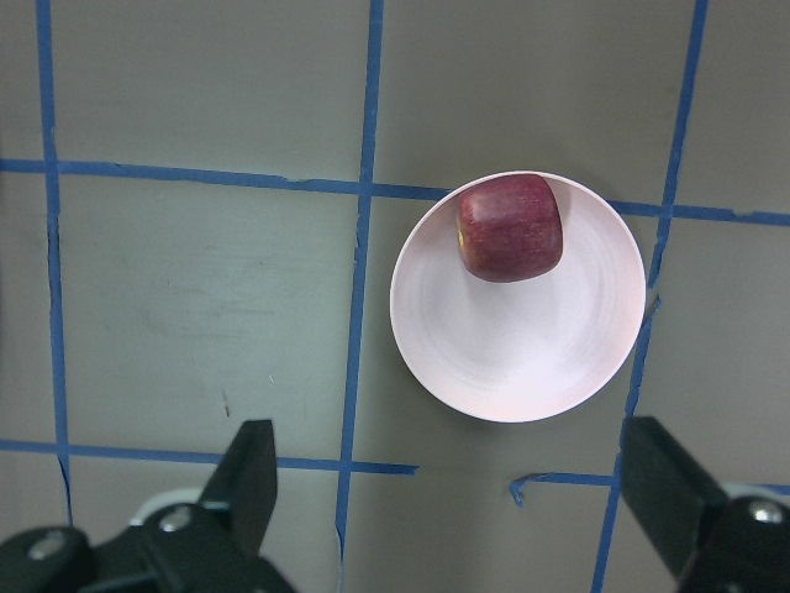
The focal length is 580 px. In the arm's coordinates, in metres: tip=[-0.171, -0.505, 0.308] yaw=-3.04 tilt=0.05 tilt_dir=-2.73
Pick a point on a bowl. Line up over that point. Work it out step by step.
Bowl: at (522, 351)
Going straight down, the gripper lands at: (409, 274)
Error right in the picture ≈ 0.093 m
Error up in the picture ≈ -0.069 m
Picture right, in the arm's axes = (cos(yaw), sin(yaw)) = (cos(-3.04), sin(-3.04)) = (-0.995, -0.101)
Picture up, in the arm's axes = (-sin(yaw), cos(yaw)) = (0.101, -0.995)
Move = error right * picture right + error up * picture up = 0.093 * (-0.995, -0.101) + (-0.069) * (0.101, -0.995) = (-0.100, 0.059) m
New position = tip + move = (-0.171, -0.505) + (-0.100, 0.059) = (-0.271, -0.446) m
Distance to move = sqrt((-0.100)^2 + 0.059^2) = 0.116 m
Lined up to begin with (within 0.02 m)? 0.116 >= 0.02, so no
